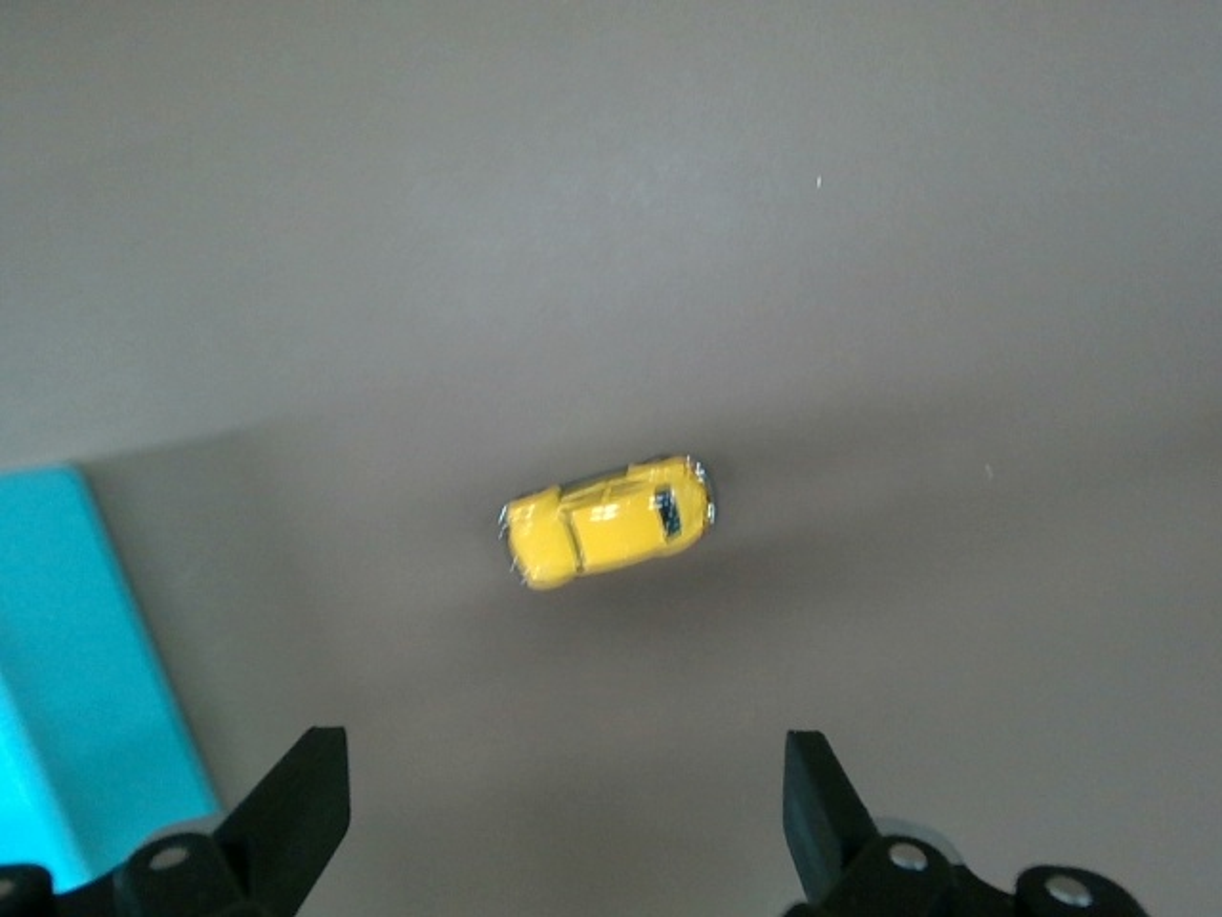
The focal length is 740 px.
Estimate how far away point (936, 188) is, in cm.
35.9
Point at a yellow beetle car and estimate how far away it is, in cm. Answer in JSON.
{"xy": [613, 520], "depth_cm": 36.6}
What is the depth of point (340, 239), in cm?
37.4
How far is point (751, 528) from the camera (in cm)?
39.6
